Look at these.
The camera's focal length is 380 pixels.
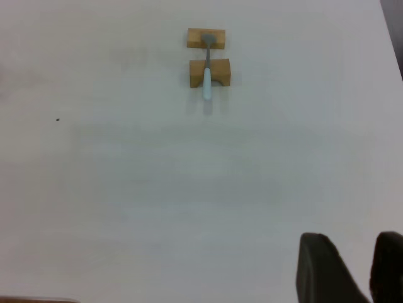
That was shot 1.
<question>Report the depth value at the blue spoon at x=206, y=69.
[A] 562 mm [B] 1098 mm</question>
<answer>A</answer>
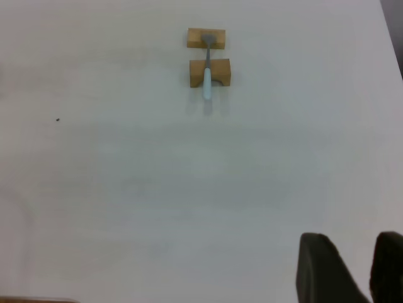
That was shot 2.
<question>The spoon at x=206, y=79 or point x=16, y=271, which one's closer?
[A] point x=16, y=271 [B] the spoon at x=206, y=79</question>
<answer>A</answer>
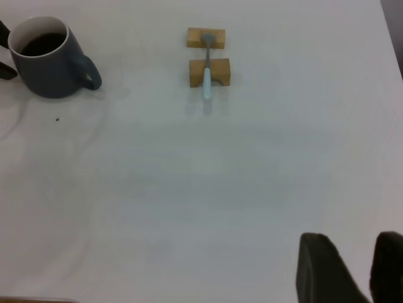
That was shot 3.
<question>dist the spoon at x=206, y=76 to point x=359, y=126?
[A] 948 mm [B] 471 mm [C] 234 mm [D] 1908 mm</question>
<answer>C</answer>
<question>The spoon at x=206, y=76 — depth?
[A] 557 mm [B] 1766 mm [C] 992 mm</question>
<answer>A</answer>
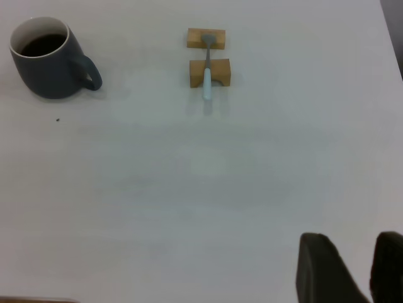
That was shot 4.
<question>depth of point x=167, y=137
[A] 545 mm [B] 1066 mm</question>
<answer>A</answer>
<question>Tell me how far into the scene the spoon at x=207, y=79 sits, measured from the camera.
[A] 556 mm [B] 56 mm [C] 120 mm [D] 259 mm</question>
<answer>A</answer>
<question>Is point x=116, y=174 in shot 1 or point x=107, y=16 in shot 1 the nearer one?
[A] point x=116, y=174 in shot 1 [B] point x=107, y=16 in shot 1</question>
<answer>A</answer>
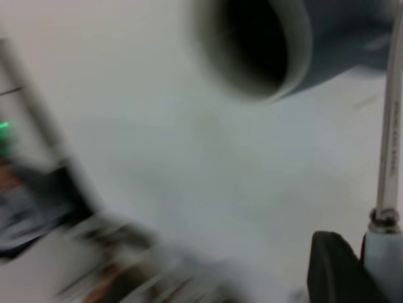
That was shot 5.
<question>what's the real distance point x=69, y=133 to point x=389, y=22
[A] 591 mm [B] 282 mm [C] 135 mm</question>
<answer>A</answer>
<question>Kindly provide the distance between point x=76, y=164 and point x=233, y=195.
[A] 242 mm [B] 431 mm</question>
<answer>B</answer>
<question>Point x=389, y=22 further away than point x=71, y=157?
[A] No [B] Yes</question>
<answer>A</answer>
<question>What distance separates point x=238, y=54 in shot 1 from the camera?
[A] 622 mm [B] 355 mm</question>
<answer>A</answer>
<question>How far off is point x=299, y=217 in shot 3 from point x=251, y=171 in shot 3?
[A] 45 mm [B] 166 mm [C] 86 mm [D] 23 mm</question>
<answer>C</answer>
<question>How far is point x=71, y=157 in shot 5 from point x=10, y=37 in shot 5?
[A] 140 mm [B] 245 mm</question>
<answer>B</answer>
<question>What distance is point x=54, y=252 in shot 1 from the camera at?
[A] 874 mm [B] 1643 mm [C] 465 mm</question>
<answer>C</answer>
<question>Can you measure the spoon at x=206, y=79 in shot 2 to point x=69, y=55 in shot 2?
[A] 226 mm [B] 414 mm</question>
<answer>A</answer>
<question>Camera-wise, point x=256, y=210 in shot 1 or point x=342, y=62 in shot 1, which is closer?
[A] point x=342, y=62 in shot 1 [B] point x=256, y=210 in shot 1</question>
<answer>B</answer>
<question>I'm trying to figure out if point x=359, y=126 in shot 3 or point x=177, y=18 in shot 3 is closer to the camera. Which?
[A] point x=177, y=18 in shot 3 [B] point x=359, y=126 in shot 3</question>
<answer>B</answer>
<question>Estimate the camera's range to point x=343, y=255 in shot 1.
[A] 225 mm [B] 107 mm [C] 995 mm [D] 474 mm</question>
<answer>D</answer>
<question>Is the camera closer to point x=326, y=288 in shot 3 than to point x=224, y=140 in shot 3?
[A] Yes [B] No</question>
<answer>A</answer>
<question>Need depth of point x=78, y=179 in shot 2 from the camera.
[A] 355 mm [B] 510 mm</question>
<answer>B</answer>
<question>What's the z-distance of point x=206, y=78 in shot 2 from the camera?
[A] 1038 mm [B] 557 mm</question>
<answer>B</answer>
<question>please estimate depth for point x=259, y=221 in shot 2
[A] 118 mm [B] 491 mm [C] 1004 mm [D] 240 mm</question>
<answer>B</answer>
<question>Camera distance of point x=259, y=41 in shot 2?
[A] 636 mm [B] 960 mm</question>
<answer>A</answer>
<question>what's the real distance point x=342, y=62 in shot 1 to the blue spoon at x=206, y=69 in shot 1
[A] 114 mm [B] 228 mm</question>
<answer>B</answer>
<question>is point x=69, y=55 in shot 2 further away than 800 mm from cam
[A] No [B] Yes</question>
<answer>A</answer>
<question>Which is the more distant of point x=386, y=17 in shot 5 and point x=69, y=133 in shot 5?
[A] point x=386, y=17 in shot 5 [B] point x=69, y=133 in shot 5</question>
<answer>B</answer>
